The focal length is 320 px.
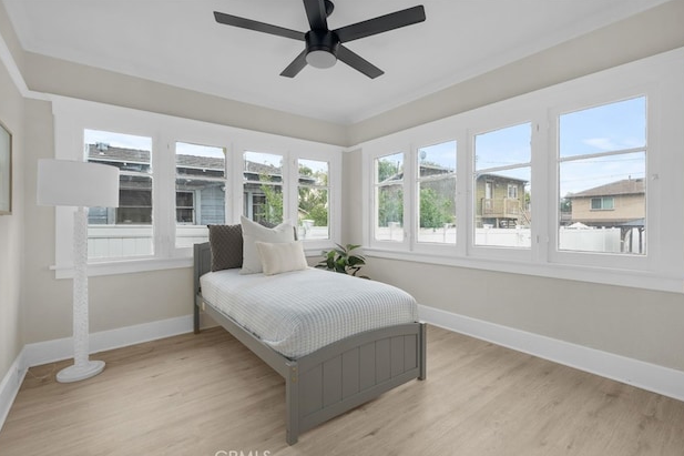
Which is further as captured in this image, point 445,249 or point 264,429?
point 445,249

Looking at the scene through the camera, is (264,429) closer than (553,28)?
Yes

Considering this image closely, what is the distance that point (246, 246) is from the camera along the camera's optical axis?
10.0ft

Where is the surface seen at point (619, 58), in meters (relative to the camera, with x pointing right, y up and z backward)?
(2.01, 1.23, -2.30)

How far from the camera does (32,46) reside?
262cm

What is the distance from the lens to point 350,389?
75.2 inches

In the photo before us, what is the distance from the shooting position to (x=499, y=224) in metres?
3.03

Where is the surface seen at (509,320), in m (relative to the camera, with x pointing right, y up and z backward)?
(1.54, -0.85, -2.91)

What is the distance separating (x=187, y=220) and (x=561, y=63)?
12.2 feet

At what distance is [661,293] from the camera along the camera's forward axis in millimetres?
2130

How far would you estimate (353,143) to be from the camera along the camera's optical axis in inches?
185

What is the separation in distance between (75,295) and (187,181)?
1.44 m

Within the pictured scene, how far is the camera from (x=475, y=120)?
10.4ft

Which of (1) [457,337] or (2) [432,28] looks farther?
(1) [457,337]

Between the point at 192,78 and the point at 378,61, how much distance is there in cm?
192

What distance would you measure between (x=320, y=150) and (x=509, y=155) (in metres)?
2.40

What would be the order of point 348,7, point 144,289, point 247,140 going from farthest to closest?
point 247,140 → point 144,289 → point 348,7

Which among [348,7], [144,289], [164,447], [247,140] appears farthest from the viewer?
[247,140]

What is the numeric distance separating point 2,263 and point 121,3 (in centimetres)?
189

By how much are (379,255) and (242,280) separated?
80.4 inches

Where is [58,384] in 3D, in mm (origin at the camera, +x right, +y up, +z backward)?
(-2037, -1123, -2294)

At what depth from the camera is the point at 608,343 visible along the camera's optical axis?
2.35 m

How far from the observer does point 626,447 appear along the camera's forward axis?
1.63 meters
